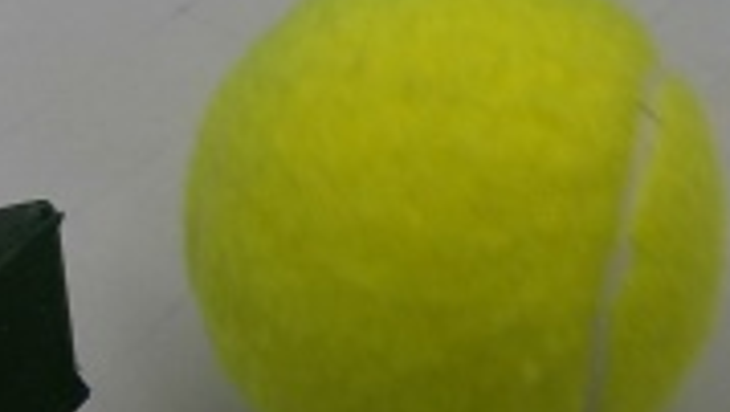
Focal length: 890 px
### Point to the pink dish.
I can't tell, because I don't see any pink dish.

### How far does the camera sit from the spot at <515, 365>? Roughly is fine.
9 cm

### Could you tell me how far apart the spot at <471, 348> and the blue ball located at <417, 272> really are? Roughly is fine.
I'd need a view that shows the blue ball, and this one doesn't.

### What's the depth of the ball located at <458, 230> in this frame? Roughly is fine.
8 cm

